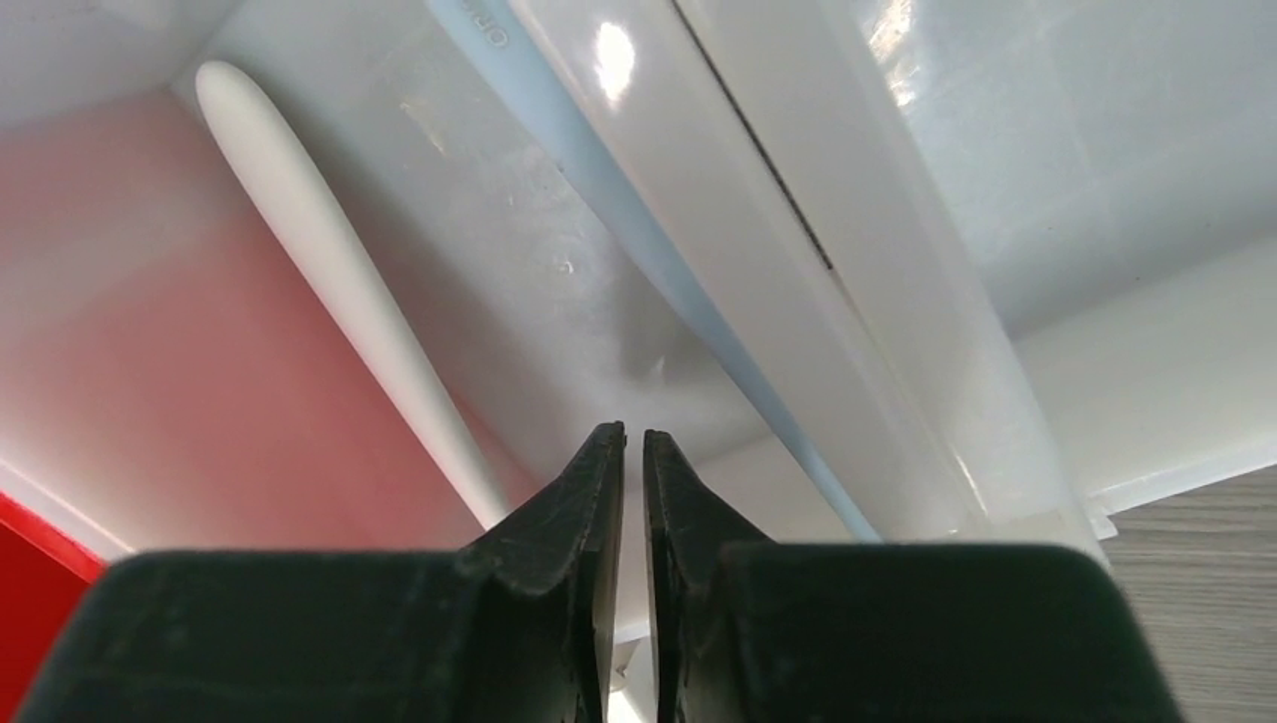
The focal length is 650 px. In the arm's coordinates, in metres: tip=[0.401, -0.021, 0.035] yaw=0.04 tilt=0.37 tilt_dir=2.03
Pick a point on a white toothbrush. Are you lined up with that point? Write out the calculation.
White toothbrush: pixel (259, 143)
Spot straight below the gripper: (642, 390)
Gap right in the picture: about -0.074 m
Gap up in the picture: about 0.062 m
Picture right, in the arm's axes = (cos(yaw), sin(yaw)) = (cos(0.04), sin(0.04)) = (0.999, 0.040)
Picture up, in the arm's axes = (-sin(yaw), cos(yaw)) = (-0.040, 0.999)
Move = gap right * picture right + gap up * picture up = -0.074 * (0.999, 0.040) + 0.062 * (-0.040, 0.999) = (-0.076, 0.059) m
New position = tip + move = (0.401, -0.021) + (-0.076, 0.059) = (0.325, 0.038) m
Length of the move = sqrt((-0.076)^2 + 0.059^2) = 0.096 m
Lined up (within 0.02 m)? 0.096 >= 0.02, so no
